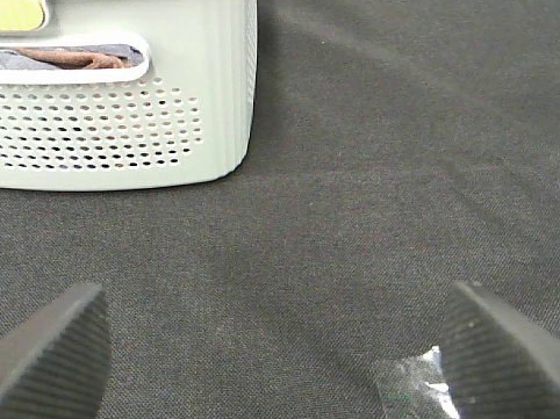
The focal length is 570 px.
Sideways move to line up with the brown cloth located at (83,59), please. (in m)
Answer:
left: 0.138 m
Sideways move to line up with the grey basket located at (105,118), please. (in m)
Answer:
left: 0.114 m
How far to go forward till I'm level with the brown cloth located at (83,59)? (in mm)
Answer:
326 mm
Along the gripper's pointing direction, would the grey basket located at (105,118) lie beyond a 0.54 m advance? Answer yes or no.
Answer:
no
